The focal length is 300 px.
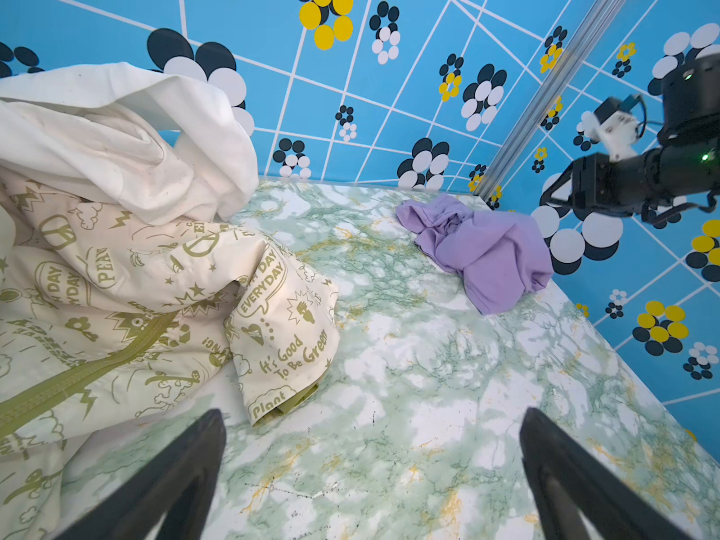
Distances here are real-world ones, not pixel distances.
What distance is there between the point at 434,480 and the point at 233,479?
0.672 feet

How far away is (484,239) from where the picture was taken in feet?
1.85

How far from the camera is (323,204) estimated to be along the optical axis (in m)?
0.59

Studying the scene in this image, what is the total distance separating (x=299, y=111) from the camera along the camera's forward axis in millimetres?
539

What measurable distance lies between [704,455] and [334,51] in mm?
875

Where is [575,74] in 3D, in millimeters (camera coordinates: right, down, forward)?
(497, -423, 671)

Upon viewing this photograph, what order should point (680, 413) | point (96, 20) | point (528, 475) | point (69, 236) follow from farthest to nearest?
point (680, 413), point (96, 20), point (69, 236), point (528, 475)

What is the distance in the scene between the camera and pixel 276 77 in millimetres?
487

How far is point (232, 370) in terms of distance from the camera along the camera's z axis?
33.8 centimetres

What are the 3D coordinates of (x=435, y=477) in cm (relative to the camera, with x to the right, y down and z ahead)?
(8.2, 21.0, 33.6)

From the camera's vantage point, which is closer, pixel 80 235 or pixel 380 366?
pixel 80 235

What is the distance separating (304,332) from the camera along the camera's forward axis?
1.032ft

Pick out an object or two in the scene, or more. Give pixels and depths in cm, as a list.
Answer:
- cloth (486,250): 57.0 cm

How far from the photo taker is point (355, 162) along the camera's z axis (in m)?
0.66

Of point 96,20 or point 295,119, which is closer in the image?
point 96,20

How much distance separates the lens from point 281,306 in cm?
30.2

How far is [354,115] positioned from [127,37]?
358mm

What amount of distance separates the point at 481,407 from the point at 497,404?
3.0 cm
